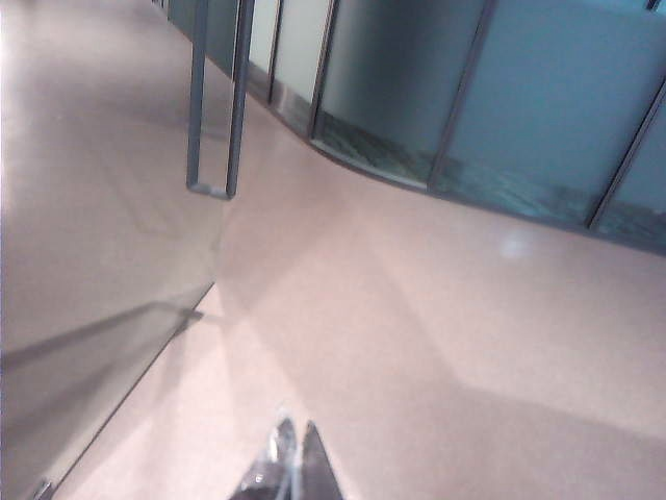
The spot at pixel x=283, y=171 or the spot at pixel x=177, y=411: which one is nearer the camera?
=> the spot at pixel x=177, y=411
Relative to the camera, is the spot at pixel x=621, y=93 nearer than the spot at pixel x=527, y=358? (yes/no)
=> no
I want the one farther from the camera, the spot at pixel x=365, y=450 or the spot at pixel x=354, y=220.
=> the spot at pixel x=354, y=220
How much distance separates the camera from the spot at pixel x=264, y=235?
=> 2.01m
Give me the direct distance from the spot at pixel x=283, y=171 to the spot at pixel x=354, y=220.
=> 0.60m
